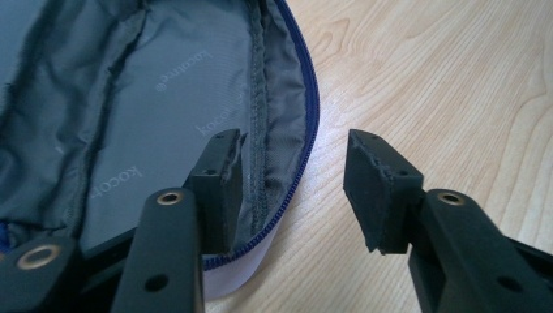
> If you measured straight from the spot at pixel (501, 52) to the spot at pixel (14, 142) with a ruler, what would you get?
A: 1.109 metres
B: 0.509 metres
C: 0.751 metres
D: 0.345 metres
D
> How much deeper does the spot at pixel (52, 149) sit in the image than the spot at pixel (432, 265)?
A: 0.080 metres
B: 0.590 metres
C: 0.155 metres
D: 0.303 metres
A
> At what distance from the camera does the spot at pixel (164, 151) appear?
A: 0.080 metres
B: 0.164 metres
B
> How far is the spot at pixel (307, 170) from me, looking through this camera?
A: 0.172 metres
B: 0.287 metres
A
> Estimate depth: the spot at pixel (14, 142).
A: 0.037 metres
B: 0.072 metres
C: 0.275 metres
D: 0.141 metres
D
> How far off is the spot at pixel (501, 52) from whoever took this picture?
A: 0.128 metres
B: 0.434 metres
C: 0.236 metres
C
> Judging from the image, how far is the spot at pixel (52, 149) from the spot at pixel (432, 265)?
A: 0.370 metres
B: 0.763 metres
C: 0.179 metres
C
